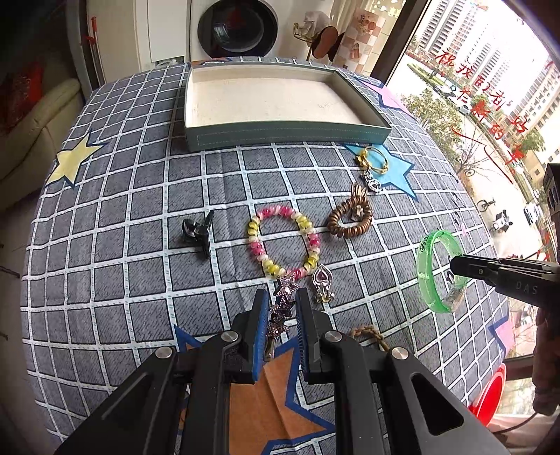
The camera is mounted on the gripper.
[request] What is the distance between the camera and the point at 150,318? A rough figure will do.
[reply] Close to 14 centimeters.
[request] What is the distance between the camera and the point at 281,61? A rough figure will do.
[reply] Close to 38 centimeters.
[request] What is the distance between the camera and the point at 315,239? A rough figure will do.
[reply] Close to 19 centimeters.
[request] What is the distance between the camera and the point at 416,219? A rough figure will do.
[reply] Close to 24 centimeters.
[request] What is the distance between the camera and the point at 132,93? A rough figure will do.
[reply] Close to 26 centimeters.
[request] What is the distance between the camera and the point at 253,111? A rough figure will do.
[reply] Close to 27 centimeters.
